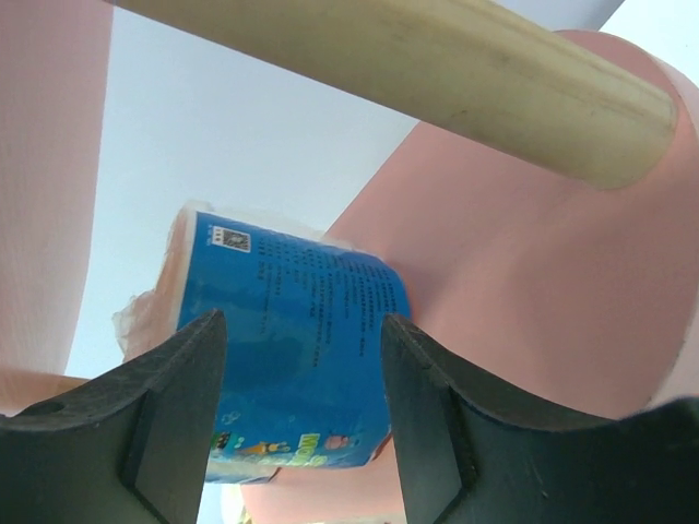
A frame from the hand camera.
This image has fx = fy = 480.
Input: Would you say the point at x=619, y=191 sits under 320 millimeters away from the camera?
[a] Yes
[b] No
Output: [a]
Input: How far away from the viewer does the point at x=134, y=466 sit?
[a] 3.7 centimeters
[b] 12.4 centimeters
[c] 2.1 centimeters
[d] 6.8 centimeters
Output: [d]
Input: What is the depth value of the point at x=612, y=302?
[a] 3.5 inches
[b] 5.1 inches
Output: [b]
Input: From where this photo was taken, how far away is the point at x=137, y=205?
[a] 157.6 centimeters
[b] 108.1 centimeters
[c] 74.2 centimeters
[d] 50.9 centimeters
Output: [d]
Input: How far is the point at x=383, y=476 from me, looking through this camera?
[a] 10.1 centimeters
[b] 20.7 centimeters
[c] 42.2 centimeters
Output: [b]
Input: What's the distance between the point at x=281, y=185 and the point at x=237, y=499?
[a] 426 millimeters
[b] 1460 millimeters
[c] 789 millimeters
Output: [a]
